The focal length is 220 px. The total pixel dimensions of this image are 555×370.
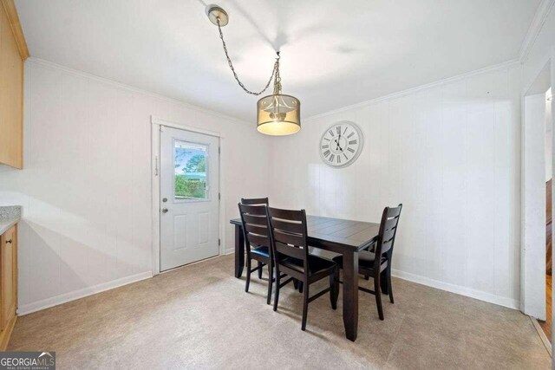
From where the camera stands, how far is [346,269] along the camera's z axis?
65.4 inches

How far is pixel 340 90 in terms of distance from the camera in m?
2.72

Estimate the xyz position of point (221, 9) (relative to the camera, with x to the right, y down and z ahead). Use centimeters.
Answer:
(-38, -118, 146)

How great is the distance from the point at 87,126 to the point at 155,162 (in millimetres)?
751

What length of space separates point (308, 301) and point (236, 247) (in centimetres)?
125

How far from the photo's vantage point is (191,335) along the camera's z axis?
1.69 metres

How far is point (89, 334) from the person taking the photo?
169 cm

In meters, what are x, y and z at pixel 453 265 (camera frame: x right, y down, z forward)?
(1.92, 0.88, 2.38)

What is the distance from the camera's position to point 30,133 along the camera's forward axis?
2.01m

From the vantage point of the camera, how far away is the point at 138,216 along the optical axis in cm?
267

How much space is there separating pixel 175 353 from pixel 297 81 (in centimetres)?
272

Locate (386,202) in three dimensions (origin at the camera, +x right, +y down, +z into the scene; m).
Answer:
(1.44, 0.23, 2.87)

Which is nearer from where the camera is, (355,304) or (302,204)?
(355,304)

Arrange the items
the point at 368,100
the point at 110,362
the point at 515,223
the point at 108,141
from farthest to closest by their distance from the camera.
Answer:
the point at 368,100, the point at 108,141, the point at 515,223, the point at 110,362

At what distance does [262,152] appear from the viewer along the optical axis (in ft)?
13.8

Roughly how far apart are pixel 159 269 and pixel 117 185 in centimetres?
117

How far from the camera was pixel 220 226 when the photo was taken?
3.53 meters

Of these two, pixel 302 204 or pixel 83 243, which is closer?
pixel 83 243

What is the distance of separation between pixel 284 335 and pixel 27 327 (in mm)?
2074

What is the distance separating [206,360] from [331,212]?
8.15 feet

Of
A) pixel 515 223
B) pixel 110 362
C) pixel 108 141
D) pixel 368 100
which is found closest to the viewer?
pixel 110 362

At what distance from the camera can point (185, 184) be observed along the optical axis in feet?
10.2
